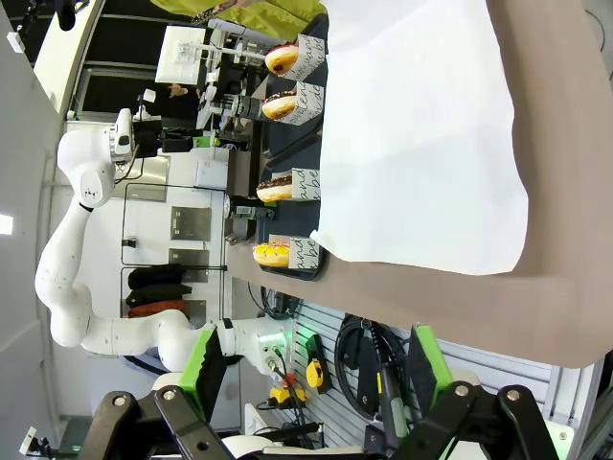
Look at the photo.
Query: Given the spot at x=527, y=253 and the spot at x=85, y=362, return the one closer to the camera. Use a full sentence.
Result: Measured from the camera, the closer of the spot at x=527, y=253 and the spot at x=85, y=362 is the spot at x=527, y=253.
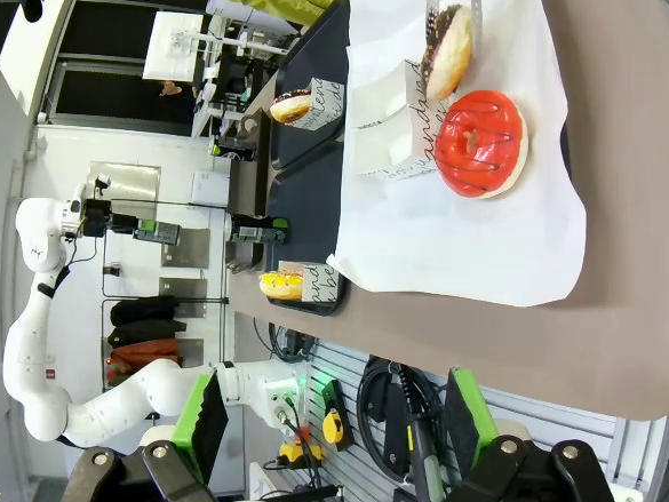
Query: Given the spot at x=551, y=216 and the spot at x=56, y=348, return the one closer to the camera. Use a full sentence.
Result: Measured from the camera, the closer of the spot at x=551, y=216 and the spot at x=56, y=348 is the spot at x=551, y=216.
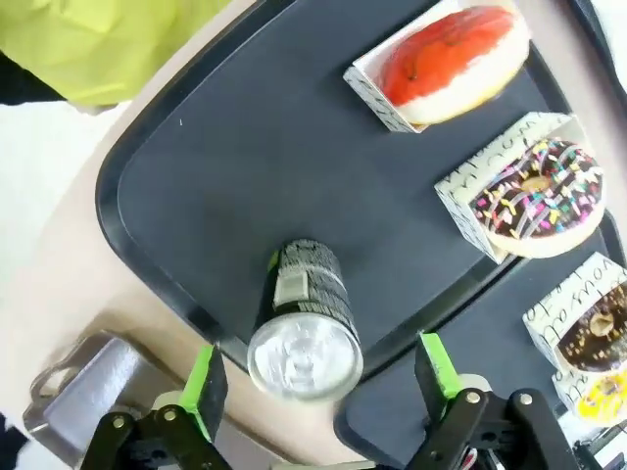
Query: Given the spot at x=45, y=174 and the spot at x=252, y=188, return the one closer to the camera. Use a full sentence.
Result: Measured from the camera, the closer of the spot at x=45, y=174 and the spot at x=252, y=188 is the spot at x=252, y=188.
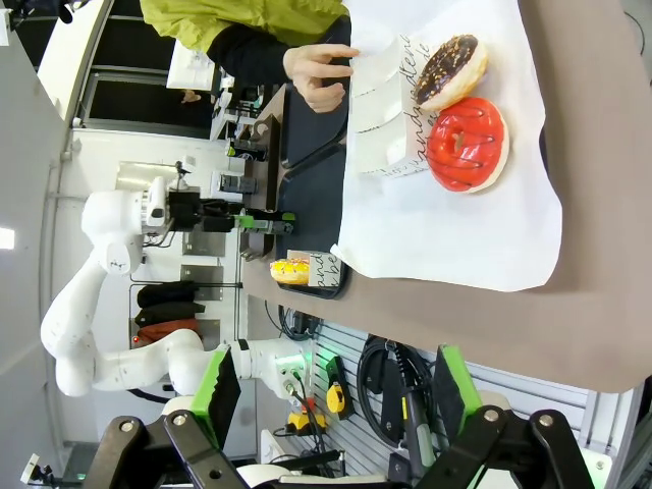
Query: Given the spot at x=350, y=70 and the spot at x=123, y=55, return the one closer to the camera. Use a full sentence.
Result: Measured from the camera, the closer of the spot at x=350, y=70 and the spot at x=123, y=55 is the spot at x=350, y=70.
